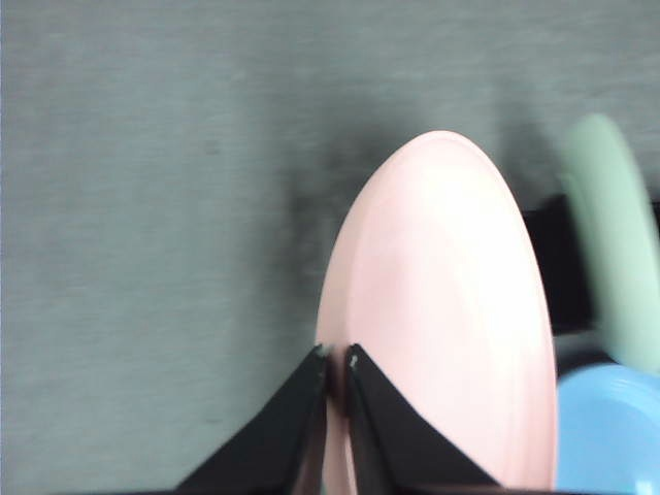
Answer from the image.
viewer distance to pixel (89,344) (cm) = 39.7
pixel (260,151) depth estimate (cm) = 46.1
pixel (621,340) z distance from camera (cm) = 30.8
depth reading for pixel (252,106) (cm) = 47.4
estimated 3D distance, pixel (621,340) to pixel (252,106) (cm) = 37.8
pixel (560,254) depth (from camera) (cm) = 41.5
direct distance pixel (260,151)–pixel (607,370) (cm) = 38.1
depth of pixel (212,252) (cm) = 42.8
